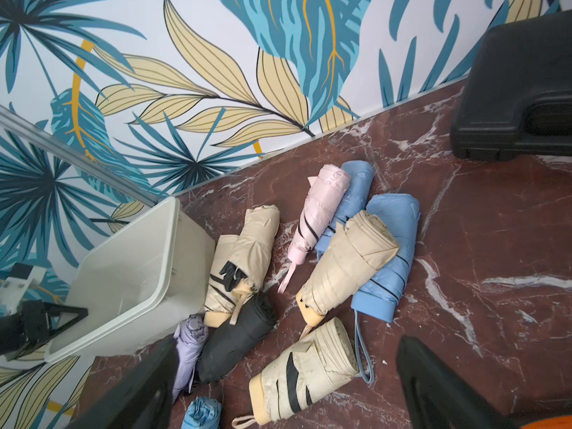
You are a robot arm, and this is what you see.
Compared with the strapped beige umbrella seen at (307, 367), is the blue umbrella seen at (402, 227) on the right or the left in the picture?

right

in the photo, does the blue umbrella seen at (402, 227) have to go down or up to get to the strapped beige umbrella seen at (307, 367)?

down

